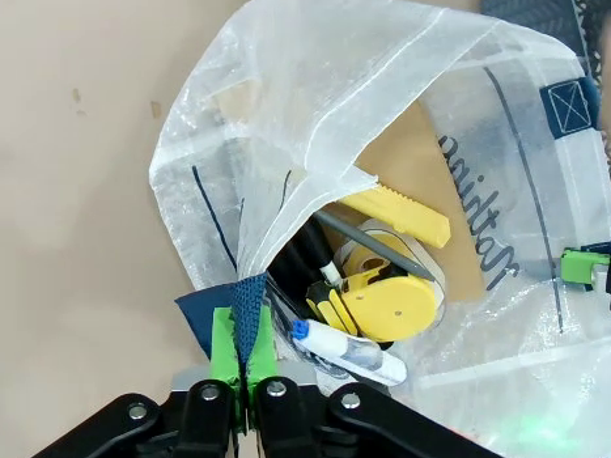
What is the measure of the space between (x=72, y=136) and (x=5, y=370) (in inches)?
7.18

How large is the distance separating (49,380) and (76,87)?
0.219 meters

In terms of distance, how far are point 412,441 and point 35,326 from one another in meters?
0.303

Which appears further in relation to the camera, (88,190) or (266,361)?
(88,190)

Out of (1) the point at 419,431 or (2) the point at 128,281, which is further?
(2) the point at 128,281

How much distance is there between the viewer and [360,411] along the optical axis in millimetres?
105

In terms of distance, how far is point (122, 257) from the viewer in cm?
32.7

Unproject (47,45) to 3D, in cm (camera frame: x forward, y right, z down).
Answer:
(29.4, -18.8, -13.6)

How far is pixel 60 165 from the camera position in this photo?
1.001ft

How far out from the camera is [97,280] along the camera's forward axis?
1.050 ft

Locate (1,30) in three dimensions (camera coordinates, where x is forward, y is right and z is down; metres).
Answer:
(0.277, -0.222, -0.148)

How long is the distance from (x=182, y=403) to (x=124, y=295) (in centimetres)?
24.3

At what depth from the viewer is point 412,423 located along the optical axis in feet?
0.331

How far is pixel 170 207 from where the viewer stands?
335 mm

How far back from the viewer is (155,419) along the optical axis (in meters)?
0.100

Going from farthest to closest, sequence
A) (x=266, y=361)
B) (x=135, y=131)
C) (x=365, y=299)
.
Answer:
(x=135, y=131), (x=365, y=299), (x=266, y=361)

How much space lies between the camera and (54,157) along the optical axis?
30.2cm
